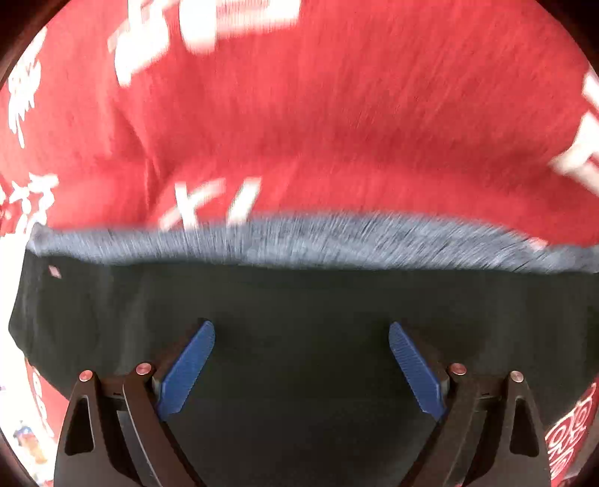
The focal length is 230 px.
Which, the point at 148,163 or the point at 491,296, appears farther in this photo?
the point at 148,163

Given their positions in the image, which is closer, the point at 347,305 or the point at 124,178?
the point at 347,305

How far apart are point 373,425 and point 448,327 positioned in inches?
2.95

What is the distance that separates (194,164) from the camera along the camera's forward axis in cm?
18.8

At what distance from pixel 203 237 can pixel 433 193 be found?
0.170 meters

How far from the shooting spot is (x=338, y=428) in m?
0.110

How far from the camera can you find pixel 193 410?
0.384 ft

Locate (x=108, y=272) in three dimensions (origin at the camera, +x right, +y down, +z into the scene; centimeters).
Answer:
(-16.4, 1.4, 14.4)

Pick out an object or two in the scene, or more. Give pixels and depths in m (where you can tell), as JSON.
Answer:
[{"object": "black pants", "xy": [299, 306], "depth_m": 0.132}, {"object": "red cloth", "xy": [318, 124], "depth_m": 0.137}, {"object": "grey-blue waistband", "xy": [299, 244]}]

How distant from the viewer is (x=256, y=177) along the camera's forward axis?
0.181 metres

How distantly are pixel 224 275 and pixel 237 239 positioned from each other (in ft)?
0.083

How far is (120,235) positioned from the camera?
0.469 ft

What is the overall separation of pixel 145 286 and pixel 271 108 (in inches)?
5.90

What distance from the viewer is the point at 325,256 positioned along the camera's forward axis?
0.412 feet

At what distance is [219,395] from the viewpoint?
12.1 cm

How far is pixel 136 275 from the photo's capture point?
13.9cm

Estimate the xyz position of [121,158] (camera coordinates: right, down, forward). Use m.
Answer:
(-0.190, -0.103, 0.172)

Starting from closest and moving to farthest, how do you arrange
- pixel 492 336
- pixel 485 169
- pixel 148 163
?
pixel 492 336 < pixel 485 169 < pixel 148 163
